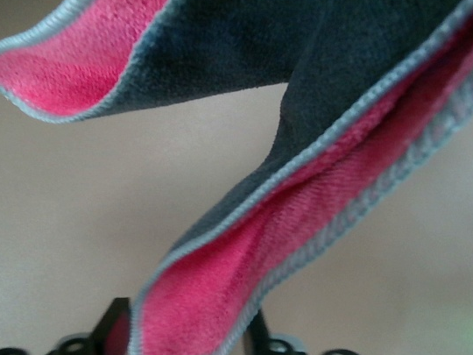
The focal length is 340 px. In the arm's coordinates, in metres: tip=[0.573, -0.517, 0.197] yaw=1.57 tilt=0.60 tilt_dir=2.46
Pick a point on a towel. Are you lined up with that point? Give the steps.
Towel: pixel (197, 324)
Spot straight below the gripper: (186, 315)
Gap right in the image ~ 0.004 m
Gap up in the image ~ -0.004 m
Image right, in the arm's axes = (cos(yaw), sin(yaw)) = (cos(1.57), sin(1.57)) = (0.001, 1.000)
Image up, in the arm's axes = (-sin(yaw), cos(yaw)) = (-1.000, 0.001)
Move = gap right * image right + gap up * image up = 0.004 * (0.001, 1.000) + (-0.004) * (-1.000, 0.001) = (0.004, 0.004) m
Target = tip + move = (0.573, -0.517) + (0.004, 0.004) = (0.577, -0.513) m
Distance to move = sqrt(0.004**2 + 0.004**2) = 0.006 m
Lined up (within 0.02 m)? 0.006 < 0.02, so yes
